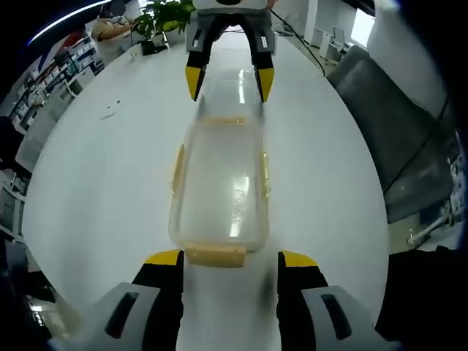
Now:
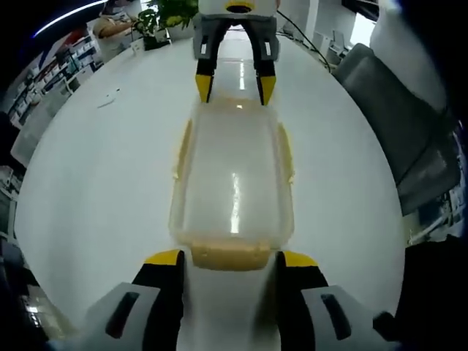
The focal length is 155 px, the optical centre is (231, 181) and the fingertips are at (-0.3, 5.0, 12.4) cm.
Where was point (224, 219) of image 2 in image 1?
[217, 225]
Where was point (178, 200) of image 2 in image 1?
[175, 209]
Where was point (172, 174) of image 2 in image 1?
[170, 188]
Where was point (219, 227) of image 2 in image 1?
[213, 232]
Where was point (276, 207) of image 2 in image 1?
[256, 215]
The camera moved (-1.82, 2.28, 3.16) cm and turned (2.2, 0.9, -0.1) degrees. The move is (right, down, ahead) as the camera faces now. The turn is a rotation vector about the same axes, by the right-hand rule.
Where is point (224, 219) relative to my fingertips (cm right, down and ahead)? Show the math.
In image 1: (217, 225)
Lens distortion: small
Without the rotation = (217, 225) rotated by (-2.2, -0.9, 0.1) degrees = (214, 232)
Shift in y = 232 - 219 = 13 px
Pixels from centre = 232 - 181 = 51 px
Depth = (focal length * move down - pixels from centre * move ahead) / shift = (155 * 2.28 - 51 * 3.16) / 13 = (353.4 - 161.16) / 13 = 192.24 / 13 = 14.8 cm
Right of the camera = (x - centre x) * depth / focal length = (224 - 231) * 14.8 / 155 = -0.7 cm
Down from the camera = (y - centre y) * depth / focal length = (219 - 181) * 14.8 / 155 = 3.6 cm
From the fingertips = (right, down, depth) - fingertips = (-0.7, 3.6, 14.8) - (-0.3, 5.0, 12.4) = (-0.4, -1.4, 2.4) cm
Between the fingers? no
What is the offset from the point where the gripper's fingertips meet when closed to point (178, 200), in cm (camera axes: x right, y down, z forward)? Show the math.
In image 1: (175, 209)
Lens distortion: too large to triangulate
Estimated depth ~ 14.7 cm
Right of the camera ~ -5.3 cm
Down from the camera ~ 1.9 cm
From the fingertips = (right, down, depth) - fingertips = (-5.3, 1.9, 14.7) - (-0.3, 5.0, 12.4) = (-5.0, -3.1, 2.3) cm
Between the fingers? no
